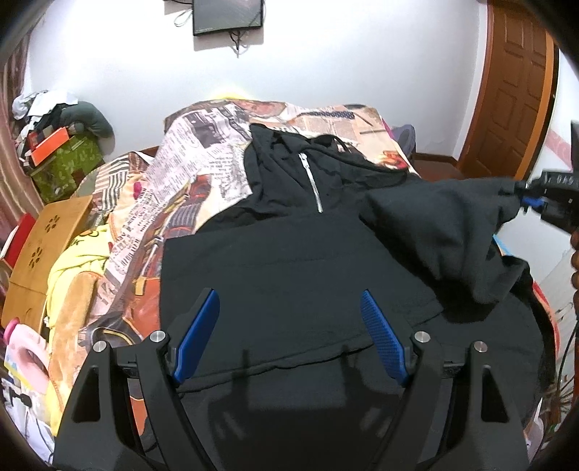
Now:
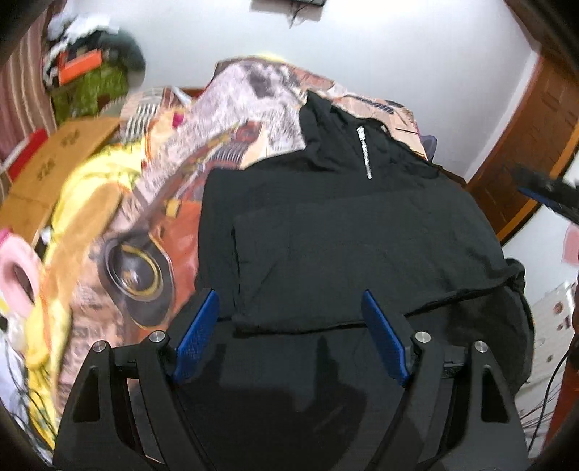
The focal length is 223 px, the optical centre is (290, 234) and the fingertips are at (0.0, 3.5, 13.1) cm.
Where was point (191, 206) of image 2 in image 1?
[154, 282]
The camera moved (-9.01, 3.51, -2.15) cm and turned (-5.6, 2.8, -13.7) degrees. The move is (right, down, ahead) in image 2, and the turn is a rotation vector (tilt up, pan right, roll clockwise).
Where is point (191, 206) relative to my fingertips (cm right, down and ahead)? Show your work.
Match in image 1: (154, 282)
Lens distortion: too large to triangulate
Estimated depth ≈ 31.8 cm
Right of the camera ≈ -15.2 cm
Down from the camera ≈ -4.2 cm
Offset = (right, down, depth) − fingertips = (-15.2, -4.2, 31.8) − (0.0, 3.5, 13.1) = (-15.2, -7.7, 18.7) cm
Between the fingers? no
